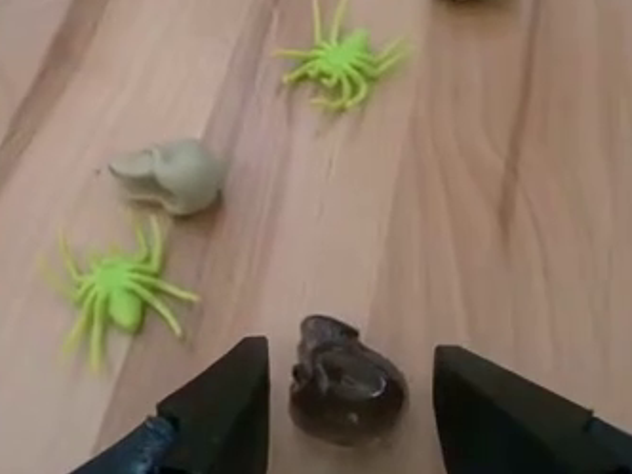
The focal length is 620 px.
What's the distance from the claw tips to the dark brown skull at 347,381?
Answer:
0.2 cm
